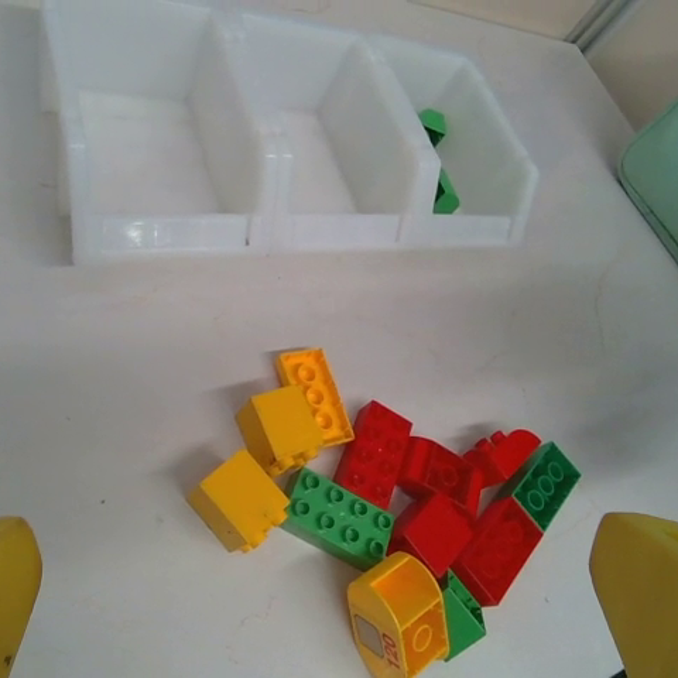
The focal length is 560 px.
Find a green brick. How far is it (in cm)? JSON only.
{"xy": [326, 516], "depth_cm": 30.5}
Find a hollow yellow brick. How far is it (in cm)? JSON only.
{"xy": [239, 502], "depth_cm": 27.9}
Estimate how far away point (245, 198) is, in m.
0.358
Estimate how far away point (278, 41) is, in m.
0.419
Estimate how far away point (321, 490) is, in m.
0.312
